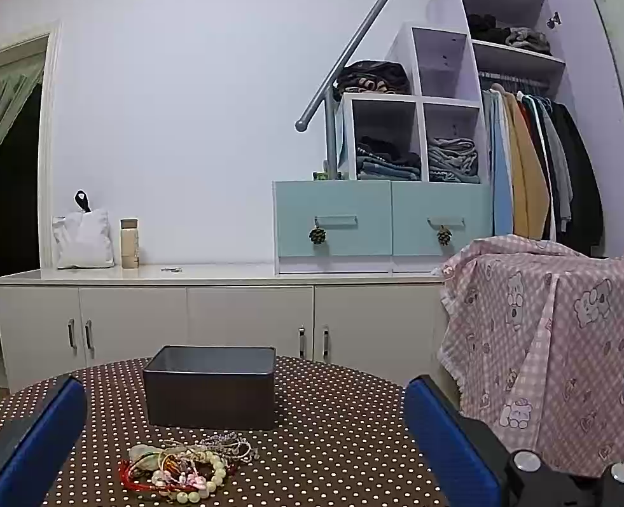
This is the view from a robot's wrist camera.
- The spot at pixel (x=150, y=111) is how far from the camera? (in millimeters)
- Estimated at 1524 mm.
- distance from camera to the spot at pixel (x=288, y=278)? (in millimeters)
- Estimated at 1127 mm.
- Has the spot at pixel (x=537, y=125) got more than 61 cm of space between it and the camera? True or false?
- true
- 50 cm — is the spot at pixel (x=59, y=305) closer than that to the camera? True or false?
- false
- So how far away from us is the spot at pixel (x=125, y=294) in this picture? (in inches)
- Maybe 43 in.
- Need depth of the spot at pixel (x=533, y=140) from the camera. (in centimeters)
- Maybe 118 cm.
